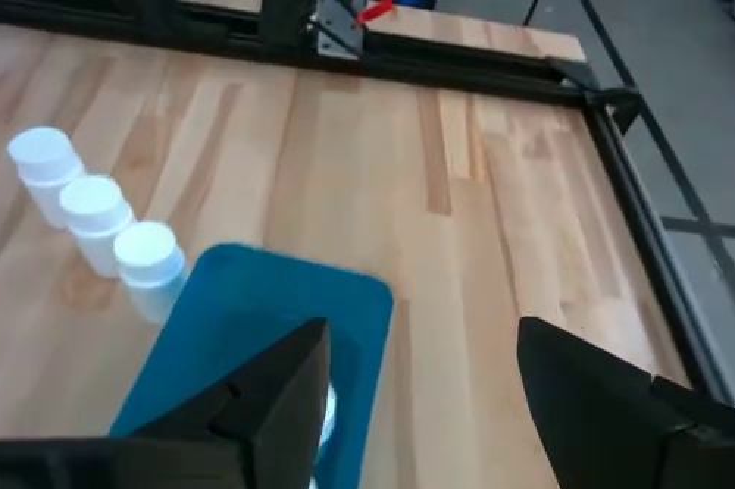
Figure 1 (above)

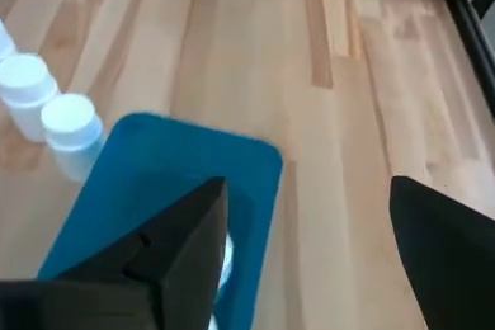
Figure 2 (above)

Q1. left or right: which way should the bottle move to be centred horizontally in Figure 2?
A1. Right.

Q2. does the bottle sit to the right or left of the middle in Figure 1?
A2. Left.

